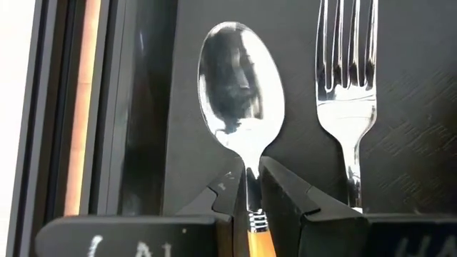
**Question:** Give me the side offset to the fork at pixel x=345, y=86, measured from the fingertips.
Options: left by 4.6 cm | right by 4.6 cm
**Answer:** right by 4.6 cm

**Question:** Homework: in the wrist camera image, how far above or below the gripper axis is the fork at pixel x=345, y=86?
Options: up by 3.7 cm | down by 3.7 cm
**Answer:** up by 3.7 cm

**Question:** Up or down in my own frame, to aim at the spoon at pixel x=240, y=86?
Options: down | up
**Answer:** up

**Question:** How far ahead, along the approach direction, is the spoon at pixel x=240, y=86 from the gripper fingers?
Options: 4.9 cm | 2.3 cm
**Answer:** 2.3 cm

**Question:** The spoon at pixel x=240, y=86 sideways from the fingers: how far?
**Answer:** Left by 0.5 cm

